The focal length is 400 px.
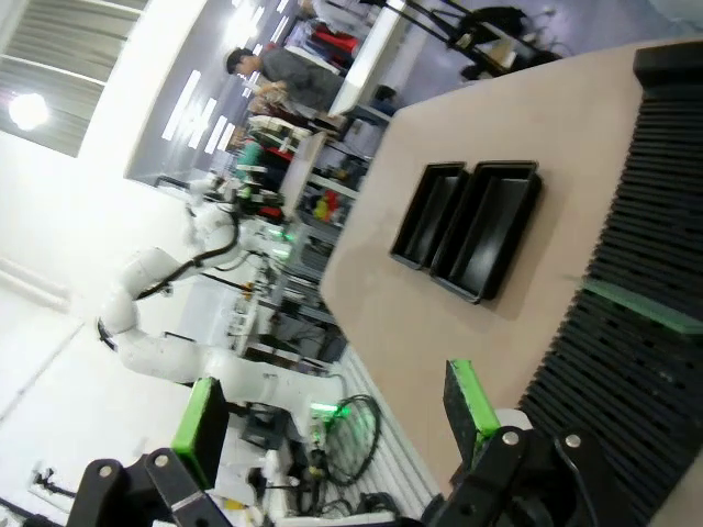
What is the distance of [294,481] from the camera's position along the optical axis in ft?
3.629

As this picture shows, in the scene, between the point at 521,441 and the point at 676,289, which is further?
the point at 676,289

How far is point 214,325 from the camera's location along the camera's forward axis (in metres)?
2.667

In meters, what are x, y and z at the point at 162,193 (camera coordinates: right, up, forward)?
(-2.094, 0.869, 3.963)

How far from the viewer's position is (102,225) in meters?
3.796

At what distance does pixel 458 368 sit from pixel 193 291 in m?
2.853

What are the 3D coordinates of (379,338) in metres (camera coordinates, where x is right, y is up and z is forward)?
(0.048, -0.121, 0.722)

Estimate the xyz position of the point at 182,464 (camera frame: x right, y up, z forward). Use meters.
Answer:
(-0.042, -0.047, 0.084)

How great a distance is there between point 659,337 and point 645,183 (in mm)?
142

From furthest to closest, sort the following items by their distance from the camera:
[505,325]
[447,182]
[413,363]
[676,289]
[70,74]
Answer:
1. [70,74]
2. [447,182]
3. [413,363]
4. [505,325]
5. [676,289]

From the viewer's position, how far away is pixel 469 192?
1.840 ft

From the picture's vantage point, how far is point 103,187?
372.2 centimetres

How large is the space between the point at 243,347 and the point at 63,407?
6.217 ft

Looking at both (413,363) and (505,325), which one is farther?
(413,363)

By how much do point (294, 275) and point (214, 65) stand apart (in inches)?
169.41

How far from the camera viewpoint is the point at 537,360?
1.231ft

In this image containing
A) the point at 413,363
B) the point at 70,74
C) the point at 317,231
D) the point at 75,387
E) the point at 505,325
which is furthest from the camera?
the point at 70,74

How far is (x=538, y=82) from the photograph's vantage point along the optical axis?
0.518 m

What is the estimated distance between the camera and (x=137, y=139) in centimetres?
378.6

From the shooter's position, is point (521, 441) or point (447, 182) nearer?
point (521, 441)

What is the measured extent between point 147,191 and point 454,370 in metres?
4.515

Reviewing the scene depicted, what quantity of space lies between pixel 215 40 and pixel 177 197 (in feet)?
8.110

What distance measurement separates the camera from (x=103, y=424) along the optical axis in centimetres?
279.6
